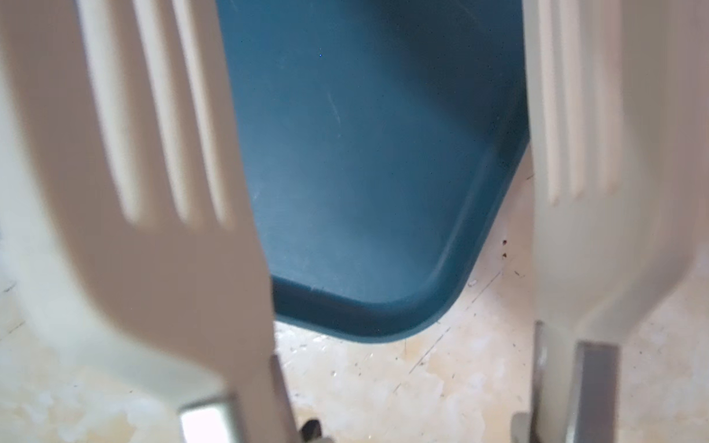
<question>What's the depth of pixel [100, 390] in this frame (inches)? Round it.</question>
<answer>Approximately 7 inches.</answer>
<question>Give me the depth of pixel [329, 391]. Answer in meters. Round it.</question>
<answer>Approximately 0.17 meters.</answer>
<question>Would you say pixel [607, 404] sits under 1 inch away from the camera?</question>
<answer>No.</answer>
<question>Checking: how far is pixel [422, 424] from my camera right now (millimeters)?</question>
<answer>Approximately 175 millimeters.</answer>
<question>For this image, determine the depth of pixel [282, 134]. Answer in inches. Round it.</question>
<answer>Approximately 5 inches.</answer>
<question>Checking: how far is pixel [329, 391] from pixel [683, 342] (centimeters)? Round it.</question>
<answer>Approximately 16 centimeters.</answer>
